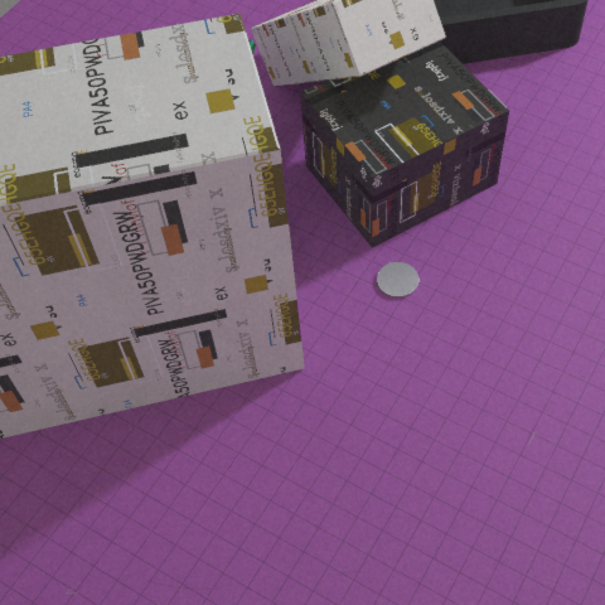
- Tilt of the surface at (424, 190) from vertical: 0 deg
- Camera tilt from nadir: 34 deg
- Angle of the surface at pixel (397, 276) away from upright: 90 deg
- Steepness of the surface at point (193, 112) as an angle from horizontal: 0 deg
